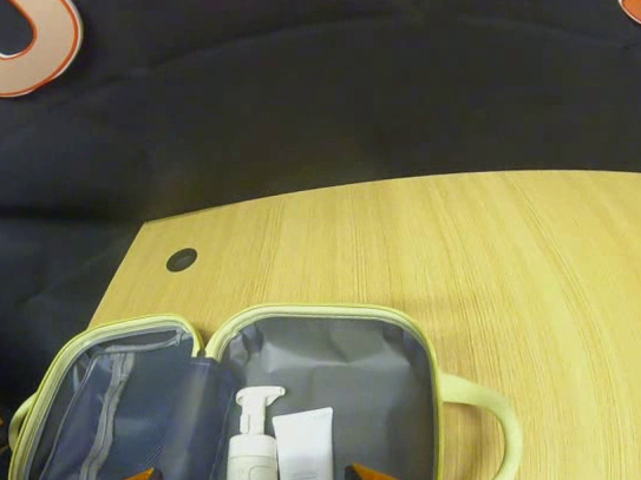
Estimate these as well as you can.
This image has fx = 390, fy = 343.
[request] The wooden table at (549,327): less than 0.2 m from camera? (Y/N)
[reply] N.
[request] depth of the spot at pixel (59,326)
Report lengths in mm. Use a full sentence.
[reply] In camera coordinates, the spot at pixel (59,326) has a depth of 727 mm.
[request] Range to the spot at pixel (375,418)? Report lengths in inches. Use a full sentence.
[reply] The spot at pixel (375,418) has a depth from the camera of 12.2 in.
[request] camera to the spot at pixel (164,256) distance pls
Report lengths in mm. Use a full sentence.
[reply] From the lens, the spot at pixel (164,256) is about 627 mm away.
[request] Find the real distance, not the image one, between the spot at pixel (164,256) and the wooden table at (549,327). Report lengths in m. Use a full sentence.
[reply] The estimated distance from the wooden table at (549,327) to the spot at pixel (164,256) is 0.607 m.
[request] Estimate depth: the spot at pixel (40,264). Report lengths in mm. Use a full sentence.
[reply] Along the camera's viewing axis, the spot at pixel (40,264) is 649 mm out.
